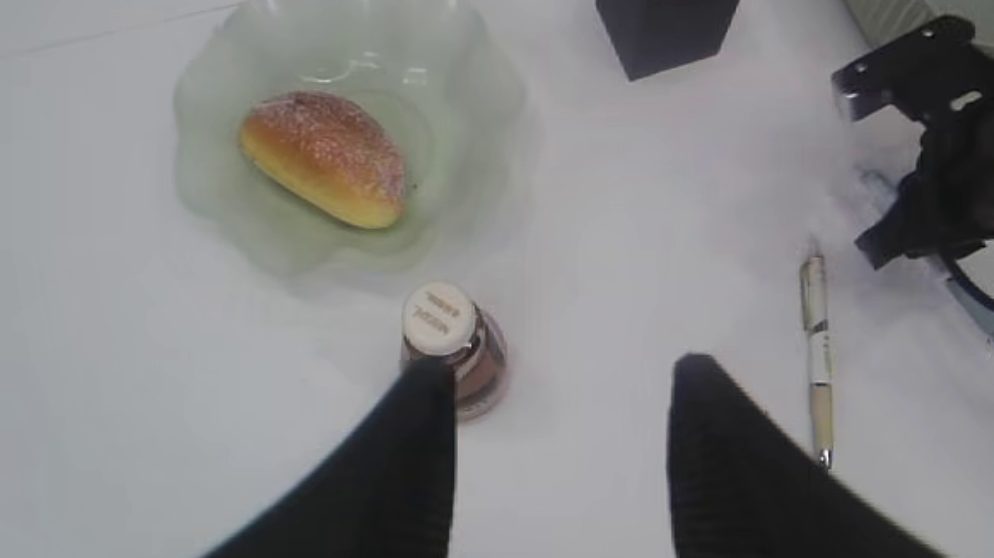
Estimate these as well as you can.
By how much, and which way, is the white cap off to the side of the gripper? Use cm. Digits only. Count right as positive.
-5
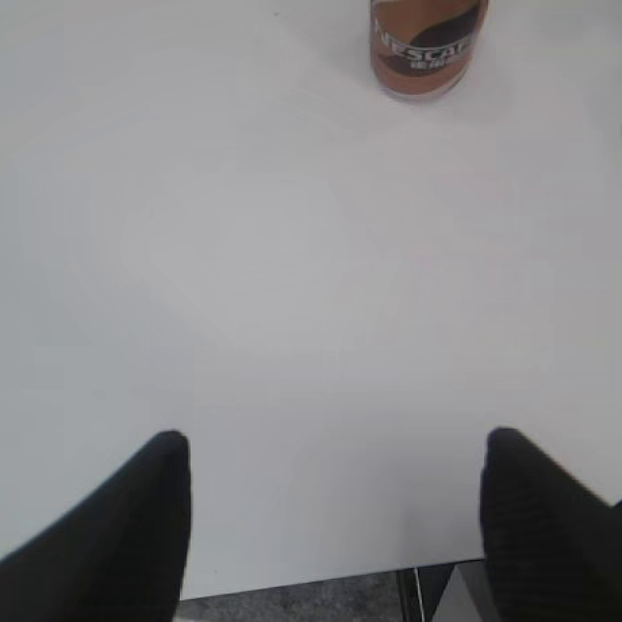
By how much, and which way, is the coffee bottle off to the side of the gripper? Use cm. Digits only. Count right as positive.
4
